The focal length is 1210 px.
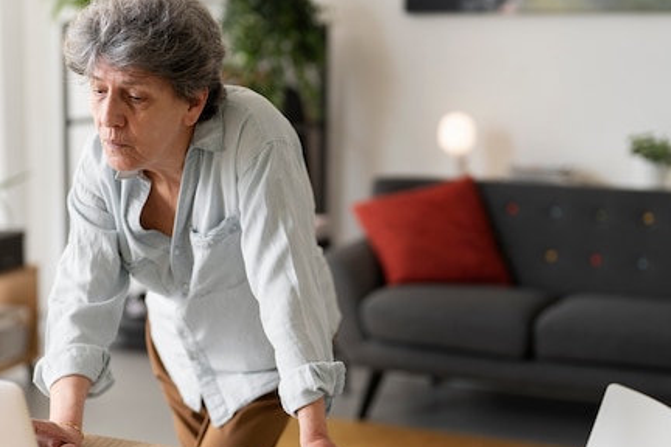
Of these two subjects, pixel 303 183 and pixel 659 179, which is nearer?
pixel 303 183

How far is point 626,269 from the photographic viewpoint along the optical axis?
4.34 metres

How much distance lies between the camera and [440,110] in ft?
16.5

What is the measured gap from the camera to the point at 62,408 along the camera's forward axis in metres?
1.88

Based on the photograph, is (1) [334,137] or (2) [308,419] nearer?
(2) [308,419]

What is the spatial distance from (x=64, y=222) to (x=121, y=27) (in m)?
3.66

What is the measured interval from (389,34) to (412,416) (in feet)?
5.49

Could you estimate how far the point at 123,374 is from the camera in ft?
15.3

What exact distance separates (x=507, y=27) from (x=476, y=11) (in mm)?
139

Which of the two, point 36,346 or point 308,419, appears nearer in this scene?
point 308,419

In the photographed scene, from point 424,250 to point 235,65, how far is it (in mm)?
1143

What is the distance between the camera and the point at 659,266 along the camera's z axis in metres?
4.30

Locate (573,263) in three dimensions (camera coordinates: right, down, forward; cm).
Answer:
(86, 14, 442)

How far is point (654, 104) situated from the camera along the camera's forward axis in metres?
4.73

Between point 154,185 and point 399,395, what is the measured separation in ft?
8.76

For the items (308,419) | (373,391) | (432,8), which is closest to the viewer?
(308,419)

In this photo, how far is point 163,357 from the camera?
88.6 inches

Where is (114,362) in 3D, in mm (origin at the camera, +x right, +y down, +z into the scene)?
(-887, 557, 4814)

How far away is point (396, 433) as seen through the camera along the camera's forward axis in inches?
159

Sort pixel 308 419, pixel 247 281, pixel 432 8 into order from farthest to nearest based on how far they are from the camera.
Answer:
1. pixel 432 8
2. pixel 247 281
3. pixel 308 419

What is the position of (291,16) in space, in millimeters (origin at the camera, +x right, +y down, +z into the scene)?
(-173, -807, 4724)

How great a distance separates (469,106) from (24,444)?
372cm

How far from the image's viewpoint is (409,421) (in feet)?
13.8
